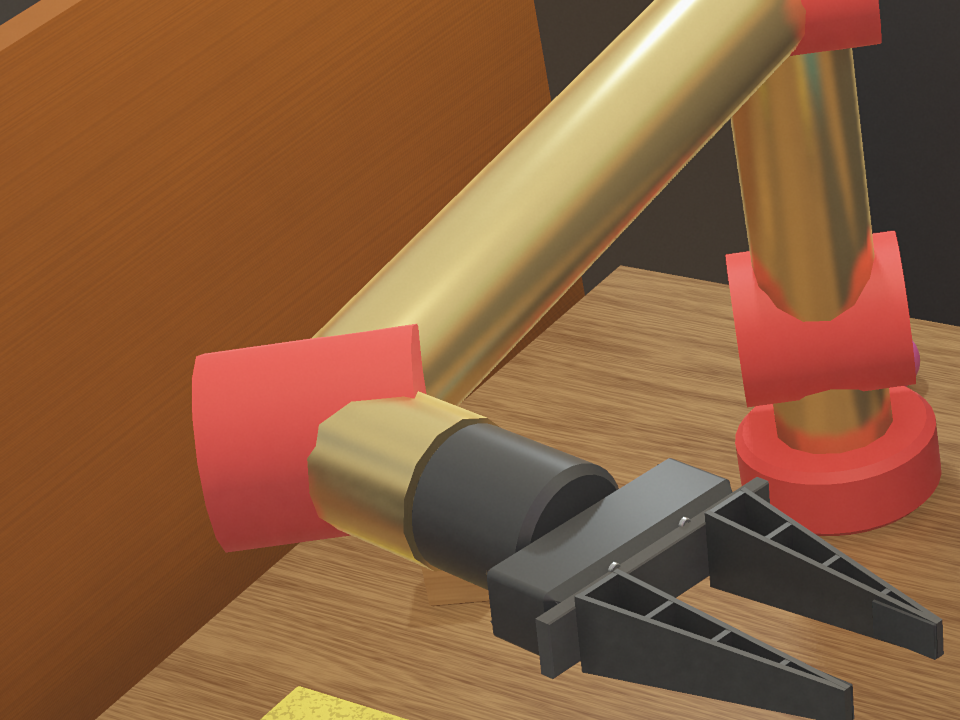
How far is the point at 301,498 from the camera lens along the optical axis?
3.587ft

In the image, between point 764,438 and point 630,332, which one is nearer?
point 764,438

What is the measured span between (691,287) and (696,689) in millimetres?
731

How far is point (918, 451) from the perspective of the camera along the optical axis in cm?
145.2

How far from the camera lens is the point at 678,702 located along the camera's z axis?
53.89 inches

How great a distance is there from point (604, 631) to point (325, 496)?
14.2 centimetres

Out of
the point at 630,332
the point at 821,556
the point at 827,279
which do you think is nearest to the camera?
the point at 821,556

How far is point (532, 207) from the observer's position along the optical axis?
1173 millimetres

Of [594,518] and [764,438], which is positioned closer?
[594,518]

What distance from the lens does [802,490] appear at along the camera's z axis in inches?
56.98

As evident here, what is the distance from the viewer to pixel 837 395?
144.0 cm

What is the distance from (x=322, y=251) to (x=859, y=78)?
411mm

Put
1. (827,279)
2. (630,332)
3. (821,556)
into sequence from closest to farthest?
(821,556) < (827,279) < (630,332)

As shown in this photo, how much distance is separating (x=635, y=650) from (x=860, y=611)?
72mm

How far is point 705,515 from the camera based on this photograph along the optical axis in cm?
102.2

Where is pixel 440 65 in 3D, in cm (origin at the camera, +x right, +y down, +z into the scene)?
(-2.0, -15.1, 162.3)

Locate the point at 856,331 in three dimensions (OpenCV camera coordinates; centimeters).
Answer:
(16.9, -1.3, 141.6)

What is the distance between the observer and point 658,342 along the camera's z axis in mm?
1643

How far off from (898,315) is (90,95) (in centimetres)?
37.5

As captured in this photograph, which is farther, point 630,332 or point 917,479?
point 630,332

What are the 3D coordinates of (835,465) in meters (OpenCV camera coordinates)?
(0.163, 0.048, 1.447)

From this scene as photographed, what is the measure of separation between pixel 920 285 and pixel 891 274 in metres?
0.471

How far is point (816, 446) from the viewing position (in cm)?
145.6
